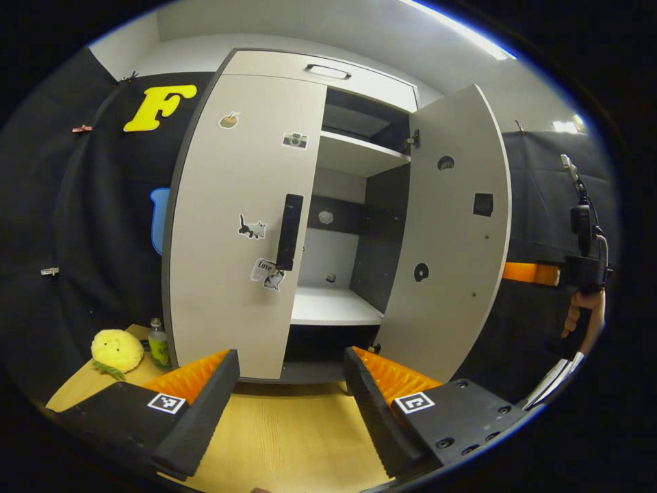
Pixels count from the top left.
How far apart, point to point, are the small bottle at [158, 342] and the spot at pixel [252, 359], in cm? A rough figure will do.
roughly 30 cm

I want the one farther from the camera, the small bottle at [158, 342] or the spot at pixel [180, 118].
the spot at pixel [180, 118]

is the spot at pixel [122, 161] closer than 20 cm to the camera
(yes/no)
no

How far is it from the spot at pixel [335, 101] over to the spot at pixel [409, 175], in cm? A rough figure will do.
roughly 29 cm

Quick one: depth of the spot at pixel [317, 221], in cm? A rough figure will do.
roughly 71 cm

Which object lies further away from the lens, the spot at pixel [409, 175] or the spot at pixel [345, 169]?
the spot at pixel [345, 169]

